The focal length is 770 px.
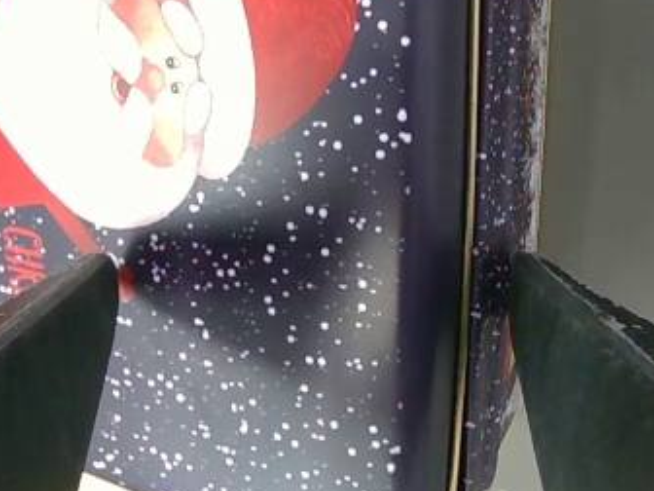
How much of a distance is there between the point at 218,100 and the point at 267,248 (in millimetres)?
28

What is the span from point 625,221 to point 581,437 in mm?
79

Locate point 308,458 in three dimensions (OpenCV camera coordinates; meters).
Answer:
(-0.003, 0.039, 0.144)

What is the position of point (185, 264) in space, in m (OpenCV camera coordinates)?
(-0.027, 0.003, 0.146)

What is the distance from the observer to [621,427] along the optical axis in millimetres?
94

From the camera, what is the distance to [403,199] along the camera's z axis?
122 mm

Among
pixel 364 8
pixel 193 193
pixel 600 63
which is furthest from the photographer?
pixel 600 63

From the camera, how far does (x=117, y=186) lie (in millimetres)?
149

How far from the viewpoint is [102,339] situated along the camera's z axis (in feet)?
0.461

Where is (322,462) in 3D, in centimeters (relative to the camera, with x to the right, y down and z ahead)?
(-0.1, 3.9, 14.2)

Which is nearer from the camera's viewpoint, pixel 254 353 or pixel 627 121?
pixel 254 353

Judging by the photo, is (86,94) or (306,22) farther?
(86,94)

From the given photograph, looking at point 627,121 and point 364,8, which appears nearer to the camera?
point 364,8

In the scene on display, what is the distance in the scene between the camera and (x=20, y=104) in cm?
15.5

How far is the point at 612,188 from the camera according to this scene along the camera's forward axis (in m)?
0.173

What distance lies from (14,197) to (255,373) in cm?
6.7

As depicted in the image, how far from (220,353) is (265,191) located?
3.4cm

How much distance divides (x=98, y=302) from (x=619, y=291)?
0.382 ft

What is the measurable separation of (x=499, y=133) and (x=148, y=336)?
3.12 inches

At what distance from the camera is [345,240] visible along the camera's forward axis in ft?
0.419

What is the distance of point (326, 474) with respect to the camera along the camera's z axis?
0.469 ft

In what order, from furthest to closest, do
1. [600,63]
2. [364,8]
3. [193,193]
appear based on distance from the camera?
[600,63], [193,193], [364,8]

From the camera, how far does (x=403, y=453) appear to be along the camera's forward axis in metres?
0.135
